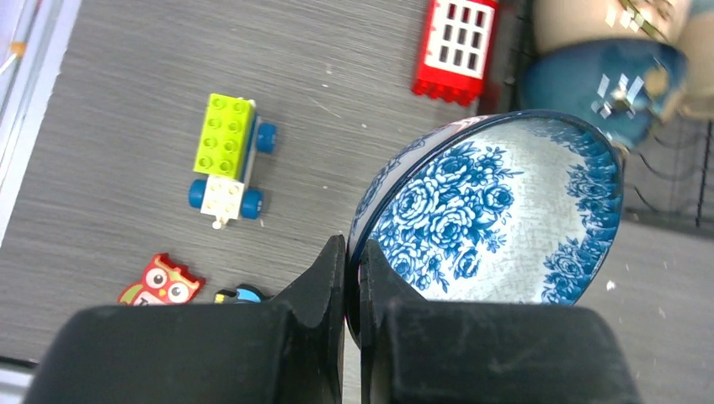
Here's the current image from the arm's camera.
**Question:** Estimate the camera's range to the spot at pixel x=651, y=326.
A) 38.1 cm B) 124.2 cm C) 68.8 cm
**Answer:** A

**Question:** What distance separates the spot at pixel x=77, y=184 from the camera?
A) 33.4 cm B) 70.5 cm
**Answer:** A

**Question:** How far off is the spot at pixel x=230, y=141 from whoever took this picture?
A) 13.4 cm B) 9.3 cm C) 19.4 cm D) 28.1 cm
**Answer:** D

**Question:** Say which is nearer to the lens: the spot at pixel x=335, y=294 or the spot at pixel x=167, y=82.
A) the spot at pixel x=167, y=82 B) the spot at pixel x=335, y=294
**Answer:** B

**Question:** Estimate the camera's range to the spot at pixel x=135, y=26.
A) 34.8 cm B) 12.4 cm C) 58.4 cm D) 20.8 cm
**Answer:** A

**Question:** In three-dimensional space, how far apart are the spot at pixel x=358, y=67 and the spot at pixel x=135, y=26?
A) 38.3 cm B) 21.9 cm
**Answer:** B

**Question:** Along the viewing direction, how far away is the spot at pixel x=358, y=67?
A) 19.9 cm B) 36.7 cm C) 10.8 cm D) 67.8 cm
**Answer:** B

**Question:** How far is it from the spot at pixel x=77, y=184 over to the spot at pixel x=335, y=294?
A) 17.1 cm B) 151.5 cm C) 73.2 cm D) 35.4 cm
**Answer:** D

